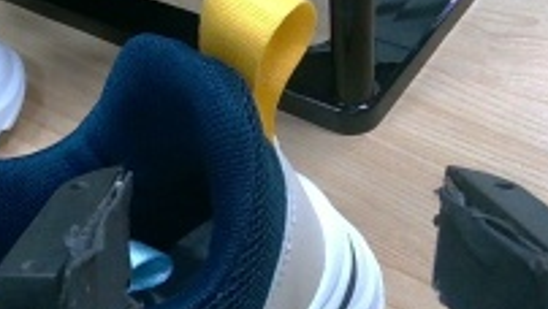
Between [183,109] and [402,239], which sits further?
[402,239]

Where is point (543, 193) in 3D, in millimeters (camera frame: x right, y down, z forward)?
(96, 14, 218)

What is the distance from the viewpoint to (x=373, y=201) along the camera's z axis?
0.731ft

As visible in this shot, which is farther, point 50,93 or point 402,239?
point 50,93

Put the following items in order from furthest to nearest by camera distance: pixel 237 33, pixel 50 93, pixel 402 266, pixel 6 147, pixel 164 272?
pixel 50 93, pixel 6 147, pixel 402 266, pixel 164 272, pixel 237 33

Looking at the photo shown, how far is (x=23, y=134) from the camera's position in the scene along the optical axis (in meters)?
0.269

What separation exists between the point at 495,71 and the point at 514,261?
0.201 metres

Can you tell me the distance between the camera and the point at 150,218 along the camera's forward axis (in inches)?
6.18

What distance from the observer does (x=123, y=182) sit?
0.095 m

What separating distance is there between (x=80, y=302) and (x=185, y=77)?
0.062 m

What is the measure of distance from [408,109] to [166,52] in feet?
0.488

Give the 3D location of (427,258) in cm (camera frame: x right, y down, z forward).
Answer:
(5.2, 3.6, 20.5)

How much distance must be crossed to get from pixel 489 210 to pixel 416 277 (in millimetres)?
116

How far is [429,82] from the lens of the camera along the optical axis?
10.31 inches

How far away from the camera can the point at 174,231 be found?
16.0 centimetres

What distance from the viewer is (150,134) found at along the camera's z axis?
13.9 centimetres

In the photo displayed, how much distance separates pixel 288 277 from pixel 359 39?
111mm

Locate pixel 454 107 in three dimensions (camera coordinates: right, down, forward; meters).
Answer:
(0.074, -0.019, 0.251)

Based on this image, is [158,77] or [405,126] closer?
[158,77]

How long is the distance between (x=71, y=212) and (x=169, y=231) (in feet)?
0.257

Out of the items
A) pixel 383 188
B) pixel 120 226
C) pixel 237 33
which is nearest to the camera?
pixel 120 226

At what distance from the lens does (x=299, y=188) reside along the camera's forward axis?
0.149 meters

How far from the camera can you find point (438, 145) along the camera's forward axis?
23.8 cm
